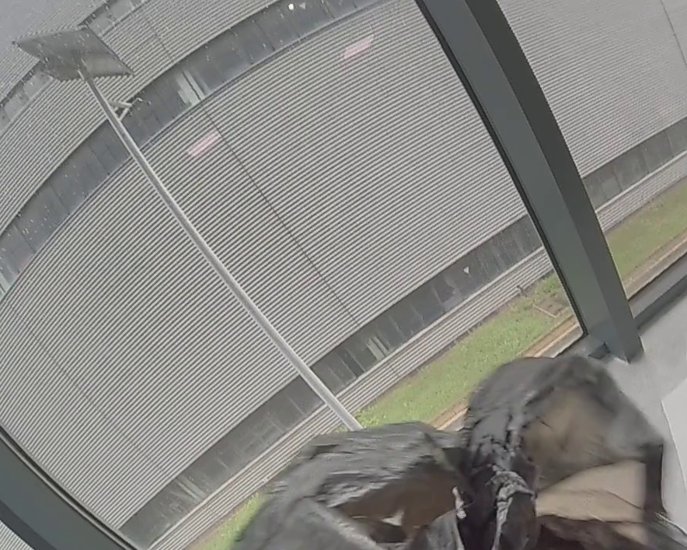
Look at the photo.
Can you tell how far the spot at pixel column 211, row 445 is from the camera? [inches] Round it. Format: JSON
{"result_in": 37}
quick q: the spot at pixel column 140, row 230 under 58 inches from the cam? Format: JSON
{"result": true}
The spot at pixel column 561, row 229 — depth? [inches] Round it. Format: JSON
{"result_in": 33}
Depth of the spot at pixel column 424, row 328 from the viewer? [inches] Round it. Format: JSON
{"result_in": 38}
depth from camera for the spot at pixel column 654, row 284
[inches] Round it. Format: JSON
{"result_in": 38}
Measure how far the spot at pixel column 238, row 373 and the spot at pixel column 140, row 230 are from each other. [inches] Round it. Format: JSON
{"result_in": 15}
